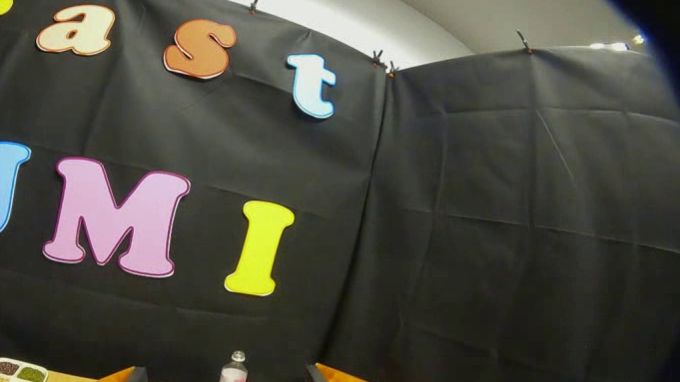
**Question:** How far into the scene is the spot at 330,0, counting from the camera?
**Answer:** Depth: 51.8 inches.

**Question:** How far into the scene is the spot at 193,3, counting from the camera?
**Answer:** Depth: 32.5 inches.

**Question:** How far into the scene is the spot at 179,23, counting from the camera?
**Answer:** Depth: 30.9 inches.

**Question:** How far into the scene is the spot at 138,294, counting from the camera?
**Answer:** Depth: 25.4 inches.

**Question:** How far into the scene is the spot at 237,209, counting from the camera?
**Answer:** Depth: 32.9 inches.

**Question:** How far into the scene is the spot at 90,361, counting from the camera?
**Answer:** Depth: 20.9 inches.

